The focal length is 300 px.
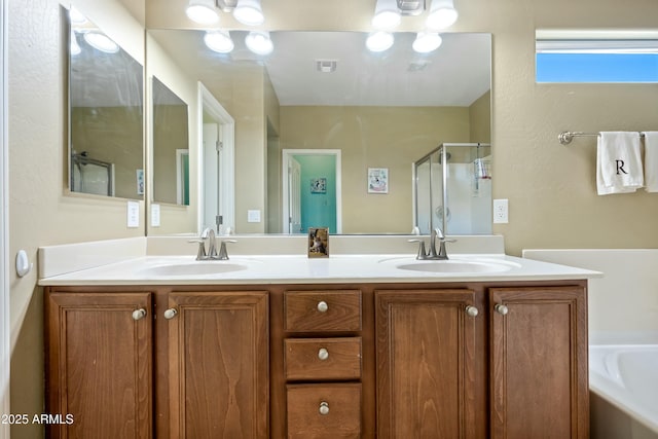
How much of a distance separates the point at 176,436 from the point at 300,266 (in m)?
0.71

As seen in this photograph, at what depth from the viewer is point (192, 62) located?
5.47ft

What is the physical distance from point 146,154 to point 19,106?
0.68m

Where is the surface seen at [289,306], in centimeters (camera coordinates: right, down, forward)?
(-14, 30, 103)

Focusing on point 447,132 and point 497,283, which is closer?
point 497,283

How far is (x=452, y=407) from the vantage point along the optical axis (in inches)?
40.7

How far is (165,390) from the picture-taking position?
3.35 feet

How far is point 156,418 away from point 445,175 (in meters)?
1.68

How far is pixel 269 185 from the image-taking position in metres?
1.66

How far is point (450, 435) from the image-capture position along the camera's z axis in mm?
1037

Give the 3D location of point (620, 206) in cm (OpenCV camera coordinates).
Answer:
(160, -7, 165)

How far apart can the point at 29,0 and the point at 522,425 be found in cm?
221

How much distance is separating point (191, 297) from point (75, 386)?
476mm

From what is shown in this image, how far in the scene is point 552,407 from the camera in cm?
106

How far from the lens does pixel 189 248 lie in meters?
1.63

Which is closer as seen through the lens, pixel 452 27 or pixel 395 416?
pixel 395 416

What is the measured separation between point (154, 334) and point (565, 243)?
202 centimetres

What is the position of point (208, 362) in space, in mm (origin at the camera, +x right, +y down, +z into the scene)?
(-405, 479, 1006)

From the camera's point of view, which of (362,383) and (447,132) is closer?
(362,383)

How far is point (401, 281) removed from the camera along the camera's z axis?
1041 mm

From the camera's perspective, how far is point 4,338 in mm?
900
